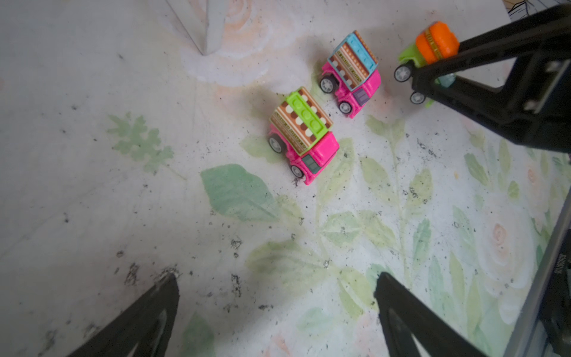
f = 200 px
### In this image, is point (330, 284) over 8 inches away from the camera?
no

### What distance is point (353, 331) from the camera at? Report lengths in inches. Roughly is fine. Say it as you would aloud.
six inches

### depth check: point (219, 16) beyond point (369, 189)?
no

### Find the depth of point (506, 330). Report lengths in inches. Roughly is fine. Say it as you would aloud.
eight inches

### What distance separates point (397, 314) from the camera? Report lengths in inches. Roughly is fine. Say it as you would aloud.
three inches

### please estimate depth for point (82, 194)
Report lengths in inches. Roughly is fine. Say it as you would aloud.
four inches

